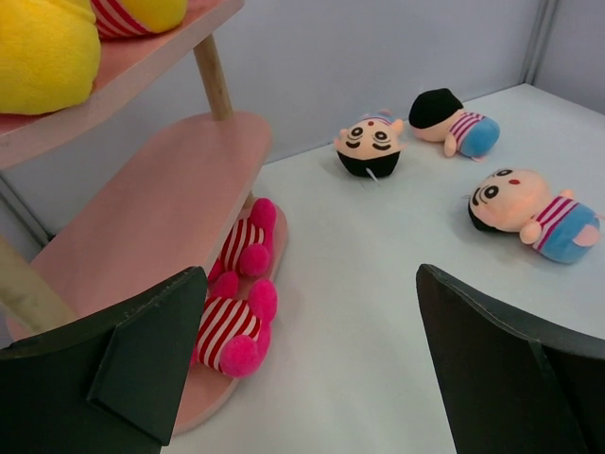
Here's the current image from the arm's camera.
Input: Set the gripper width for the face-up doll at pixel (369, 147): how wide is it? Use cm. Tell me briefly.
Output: Just about 12.4 centimeters.
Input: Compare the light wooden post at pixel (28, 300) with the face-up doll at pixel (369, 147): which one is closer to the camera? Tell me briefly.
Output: Should be the light wooden post.
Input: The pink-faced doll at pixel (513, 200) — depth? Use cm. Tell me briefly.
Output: Around 50.5 centimeters.
